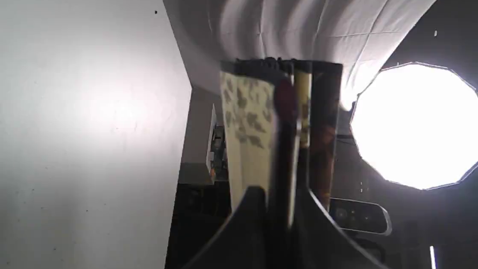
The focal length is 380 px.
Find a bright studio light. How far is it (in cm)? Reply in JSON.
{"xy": [420, 121], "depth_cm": 334.5}
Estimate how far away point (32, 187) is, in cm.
23.8
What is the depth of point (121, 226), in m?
0.403
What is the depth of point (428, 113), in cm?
332.9
